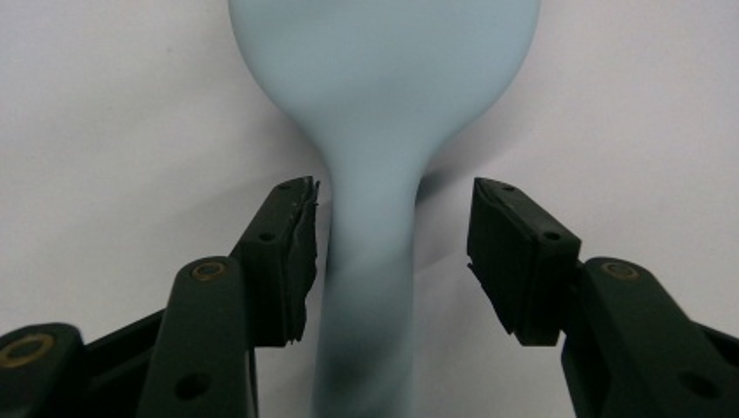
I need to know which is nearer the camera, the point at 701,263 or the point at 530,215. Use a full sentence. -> For the point at 701,263 versus the point at 530,215, closer to the camera is the point at 530,215.
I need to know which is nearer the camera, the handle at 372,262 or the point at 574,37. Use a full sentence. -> For the handle at 372,262 versus the point at 574,37, closer to the camera is the handle at 372,262.
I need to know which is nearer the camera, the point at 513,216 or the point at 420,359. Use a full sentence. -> For the point at 513,216 versus the point at 420,359, closer to the camera is the point at 513,216.
